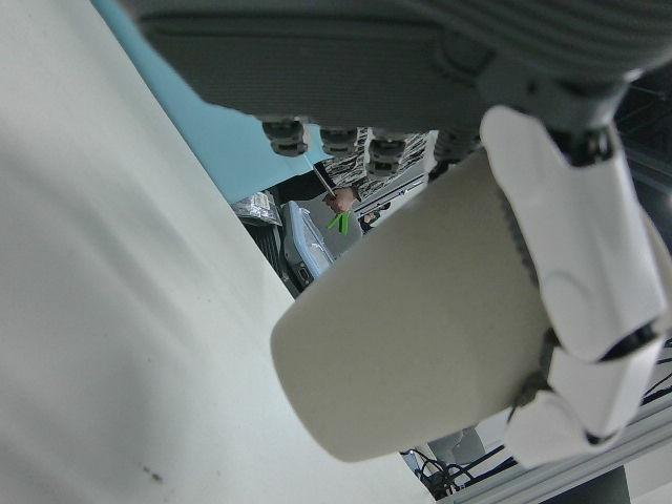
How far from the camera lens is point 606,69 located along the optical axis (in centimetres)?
6.1

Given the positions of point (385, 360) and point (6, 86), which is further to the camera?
point (6, 86)

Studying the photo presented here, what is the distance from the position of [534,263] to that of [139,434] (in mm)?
166

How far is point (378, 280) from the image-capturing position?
0.12 metres

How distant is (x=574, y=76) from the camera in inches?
2.46

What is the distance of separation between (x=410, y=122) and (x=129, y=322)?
17.6cm

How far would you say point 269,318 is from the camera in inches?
16.13

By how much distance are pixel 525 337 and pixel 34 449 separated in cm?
14.0

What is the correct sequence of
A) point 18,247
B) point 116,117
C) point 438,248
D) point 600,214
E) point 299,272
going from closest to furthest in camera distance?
point 600,214
point 438,248
point 18,247
point 116,117
point 299,272

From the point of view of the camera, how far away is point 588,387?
0.286 ft

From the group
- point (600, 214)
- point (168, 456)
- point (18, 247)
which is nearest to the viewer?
point (600, 214)

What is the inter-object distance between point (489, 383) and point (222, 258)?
28.7 cm

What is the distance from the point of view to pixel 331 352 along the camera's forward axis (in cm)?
13.1

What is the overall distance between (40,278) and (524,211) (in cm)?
17.1

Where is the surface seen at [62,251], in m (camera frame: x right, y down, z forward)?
(-0.112, 0.001, 0.198)

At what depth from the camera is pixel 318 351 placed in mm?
134

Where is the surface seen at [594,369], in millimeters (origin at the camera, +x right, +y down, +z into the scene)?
(45, 21, 84)

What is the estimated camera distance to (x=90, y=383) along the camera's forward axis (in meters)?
0.18

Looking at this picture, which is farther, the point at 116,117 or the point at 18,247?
the point at 116,117

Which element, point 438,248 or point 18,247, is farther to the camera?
point 18,247

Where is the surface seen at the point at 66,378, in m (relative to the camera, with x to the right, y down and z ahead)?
(-0.093, 0.044, 0.167)

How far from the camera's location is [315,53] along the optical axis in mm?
77
